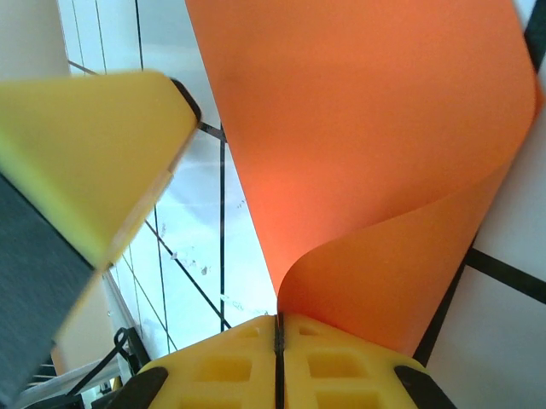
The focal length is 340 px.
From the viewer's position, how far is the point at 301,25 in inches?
3.53

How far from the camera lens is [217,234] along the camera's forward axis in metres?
0.165

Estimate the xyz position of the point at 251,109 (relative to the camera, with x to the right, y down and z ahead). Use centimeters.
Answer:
(-0.7, -3.4, 11.7)

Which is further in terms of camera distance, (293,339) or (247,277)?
(247,277)

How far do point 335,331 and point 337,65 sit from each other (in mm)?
64

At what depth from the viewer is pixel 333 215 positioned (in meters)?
0.096

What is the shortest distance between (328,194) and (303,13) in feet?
0.160

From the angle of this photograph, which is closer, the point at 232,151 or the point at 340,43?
the point at 340,43

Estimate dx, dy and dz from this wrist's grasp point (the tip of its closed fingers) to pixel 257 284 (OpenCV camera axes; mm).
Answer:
(-9, -2, 49)

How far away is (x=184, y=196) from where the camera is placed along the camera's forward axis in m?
0.190

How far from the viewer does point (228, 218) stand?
0.497ft

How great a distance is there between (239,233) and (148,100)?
83 mm

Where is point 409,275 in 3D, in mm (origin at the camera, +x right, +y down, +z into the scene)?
(29, 14, 72)

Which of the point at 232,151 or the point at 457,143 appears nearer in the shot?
the point at 457,143

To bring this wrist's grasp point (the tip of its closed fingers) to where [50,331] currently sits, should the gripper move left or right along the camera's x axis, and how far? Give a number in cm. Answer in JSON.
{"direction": "left", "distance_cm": 4.4}

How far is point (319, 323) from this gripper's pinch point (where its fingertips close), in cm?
1.6

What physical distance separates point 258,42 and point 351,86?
42 mm

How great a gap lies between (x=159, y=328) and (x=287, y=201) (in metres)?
0.265

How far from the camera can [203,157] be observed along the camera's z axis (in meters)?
0.159

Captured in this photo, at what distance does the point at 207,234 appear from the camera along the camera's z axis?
6.85 inches

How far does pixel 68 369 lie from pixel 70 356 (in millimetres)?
29

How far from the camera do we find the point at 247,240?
141 mm

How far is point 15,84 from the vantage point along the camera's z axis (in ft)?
0.178

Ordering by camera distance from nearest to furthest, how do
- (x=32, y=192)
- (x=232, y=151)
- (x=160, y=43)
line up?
(x=32, y=192) < (x=232, y=151) < (x=160, y=43)

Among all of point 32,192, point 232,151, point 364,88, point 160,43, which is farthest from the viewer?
point 160,43

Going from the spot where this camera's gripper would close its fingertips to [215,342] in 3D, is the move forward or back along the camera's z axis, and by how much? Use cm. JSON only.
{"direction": "back", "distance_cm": 2.0}

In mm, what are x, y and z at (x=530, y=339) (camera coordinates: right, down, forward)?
(47, 24, 61)
